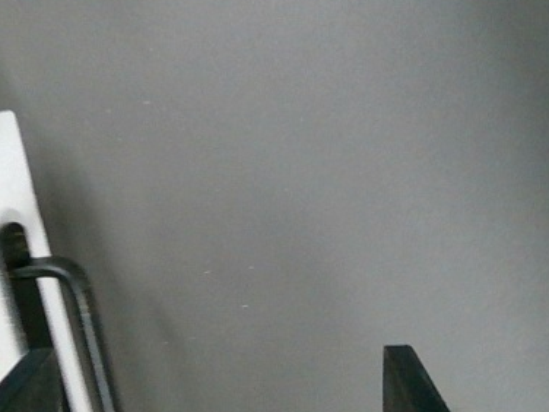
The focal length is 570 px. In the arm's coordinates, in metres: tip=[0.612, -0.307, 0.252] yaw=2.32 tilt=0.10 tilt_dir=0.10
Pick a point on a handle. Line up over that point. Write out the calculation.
Handle: at (88, 355)
Going straight down, the gripper lands at: (266, 194)
Gap right in the image ≈ -0.084 m
Gap up in the image ≈ -0.049 m
Image right, in the arm's axes = (cos(yaw), sin(yaw)) = (cos(2.32), sin(2.32)) = (-0.681, 0.732)
Image up, in the arm's axes = (-sin(yaw), cos(yaw)) = (-0.732, -0.681)
Move = gap right × image right + gap up × image up = -0.084 × (-0.681, 0.732) + (-0.049) × (-0.732, -0.681) = (0.093, -0.028) m
New position = tip + move = (0.612, -0.307) + (0.093, -0.028) = (0.705, -0.335) m
Length of the move = √(0.093² + (-0.028)²) = 0.097 m
Lined up before moving (within 0.02 m)? 0.097 ≥ 0.02, so no
